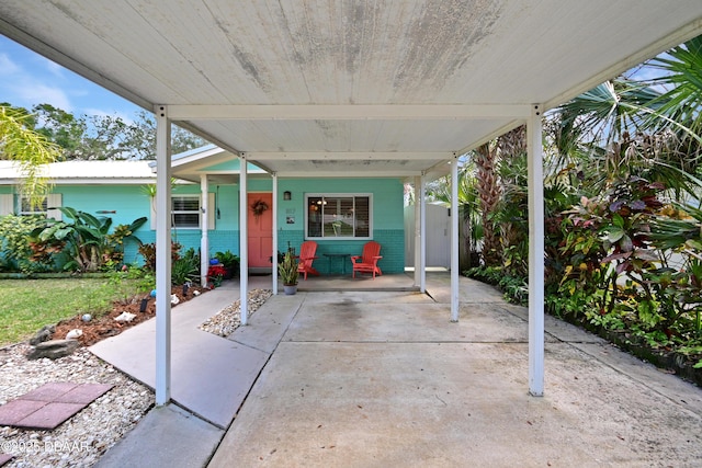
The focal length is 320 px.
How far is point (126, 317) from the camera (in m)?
4.801
